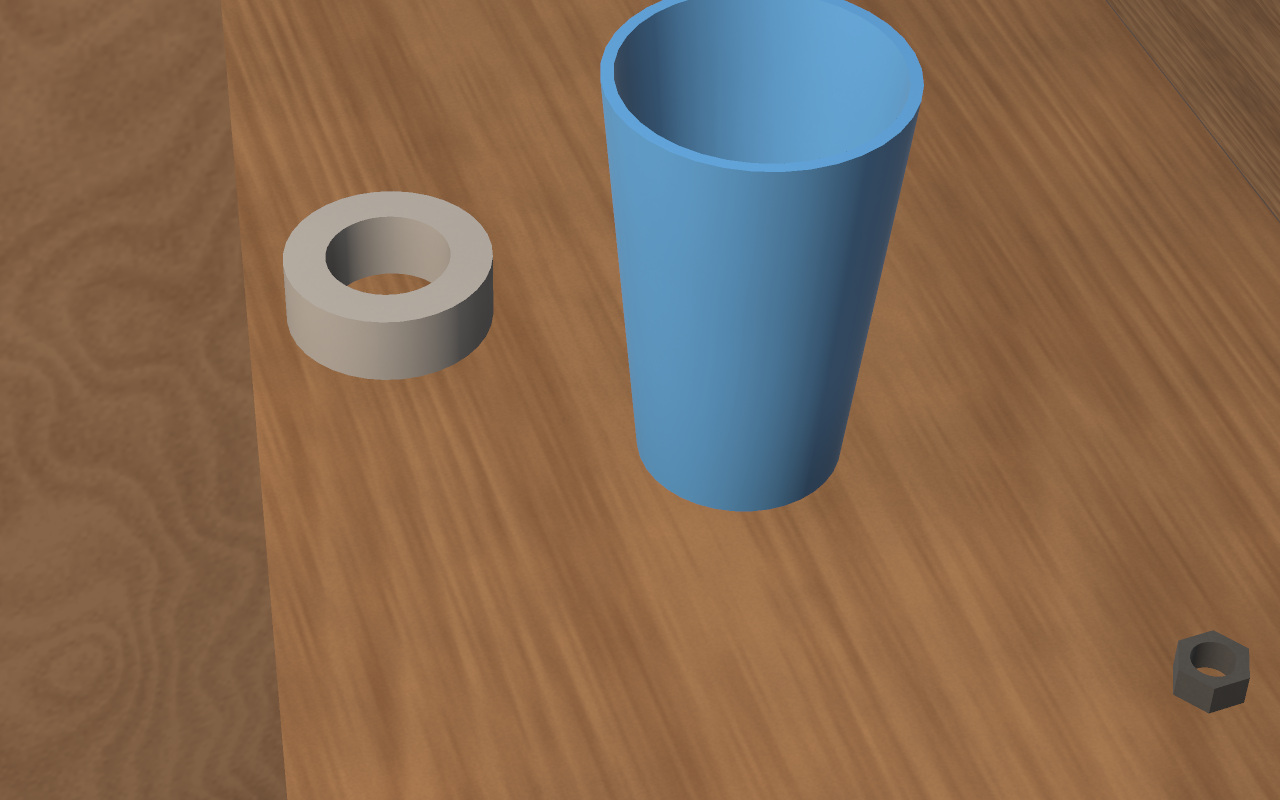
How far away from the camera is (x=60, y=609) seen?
54.4 cm

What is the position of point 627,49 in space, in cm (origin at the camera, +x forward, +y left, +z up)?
(67.0, 0.3, 8.0)

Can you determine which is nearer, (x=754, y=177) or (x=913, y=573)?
(x=754, y=177)

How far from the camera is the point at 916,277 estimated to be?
0.782m

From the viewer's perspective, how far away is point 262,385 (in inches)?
29.24

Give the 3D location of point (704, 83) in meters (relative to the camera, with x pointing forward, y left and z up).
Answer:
(0.695, -0.015, 0.075)

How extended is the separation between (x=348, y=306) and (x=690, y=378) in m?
0.102

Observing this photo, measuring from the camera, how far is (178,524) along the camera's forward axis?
21.51 inches

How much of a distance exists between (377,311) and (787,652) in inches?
5.53

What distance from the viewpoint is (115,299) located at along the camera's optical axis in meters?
0.506

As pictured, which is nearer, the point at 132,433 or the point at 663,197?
the point at 132,433

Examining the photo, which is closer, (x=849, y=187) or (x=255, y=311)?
(x=849, y=187)

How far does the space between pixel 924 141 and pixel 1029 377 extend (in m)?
0.102

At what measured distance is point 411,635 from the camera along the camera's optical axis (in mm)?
679

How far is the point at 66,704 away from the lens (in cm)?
56.0

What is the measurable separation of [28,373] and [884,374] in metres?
0.297

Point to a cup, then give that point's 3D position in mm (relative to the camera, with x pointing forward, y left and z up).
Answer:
[752, 240], at (646, -25, 35)

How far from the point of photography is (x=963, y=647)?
680 millimetres
